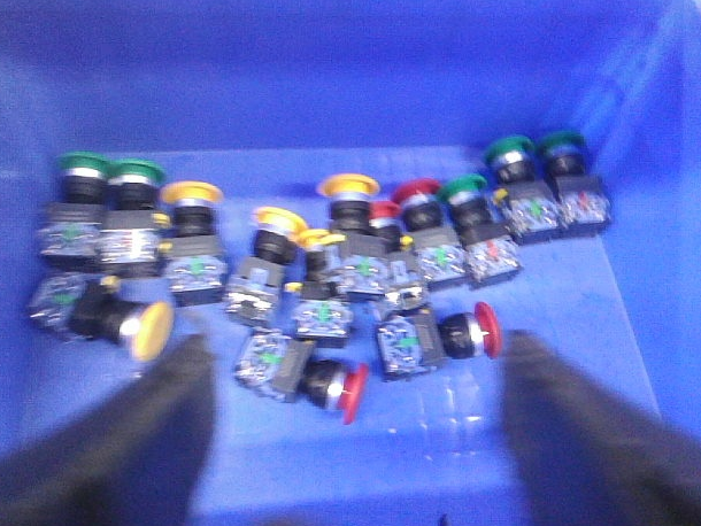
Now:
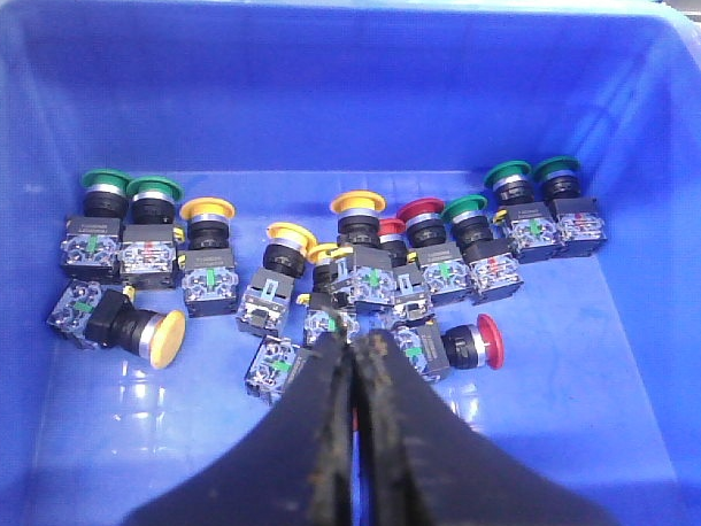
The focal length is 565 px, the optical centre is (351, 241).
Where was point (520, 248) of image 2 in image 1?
[520, 231]
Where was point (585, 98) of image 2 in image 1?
[591, 69]
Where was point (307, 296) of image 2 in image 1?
[298, 284]
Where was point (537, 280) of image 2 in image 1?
[538, 264]
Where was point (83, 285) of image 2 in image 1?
[63, 275]
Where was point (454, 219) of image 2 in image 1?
[451, 201]
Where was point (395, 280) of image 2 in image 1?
[389, 268]
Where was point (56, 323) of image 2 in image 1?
[37, 315]
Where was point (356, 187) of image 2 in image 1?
[348, 166]
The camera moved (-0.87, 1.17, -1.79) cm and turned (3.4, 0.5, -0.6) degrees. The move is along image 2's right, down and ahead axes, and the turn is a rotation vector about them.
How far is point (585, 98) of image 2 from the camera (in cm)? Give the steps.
Same point in image 1: (591, 69)
Lens distortion: small
With the camera's turn undone = (591, 69) rotated by (-3.4, -0.5, 0.6) degrees = (583, 108)
Disparity in y = 108 − 98 = 10 px
Pixels from centre = 108 − 241 = -133 px
Depth = (focal length × move down − pixels from centre × move ahead) / disparity = (565 × 1.17 − (-133) × (-1.79)) / 10 = (661.05 − 238.07) / 10 = 422.98 / 10 = 42.3 cm
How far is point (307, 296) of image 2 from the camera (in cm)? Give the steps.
Same point in image 1: (298, 284)
Lens distortion: small
With the camera's turn undone = (298, 284) rotated by (-3.4, -0.5, 0.6) degrees = (292, 317)
Disparity in y = 317 − 296 = 21 px
Pixels from centre = 317 − 241 = 76 px
Depth = (focal length × move down − pixels from centre × move ahead) / disparity = (565 × 1.17 − 76 × (-1.79)) / 21 = (661.05 − (-136.04)) / 21 = 797.09 / 21 = 38.0 cm
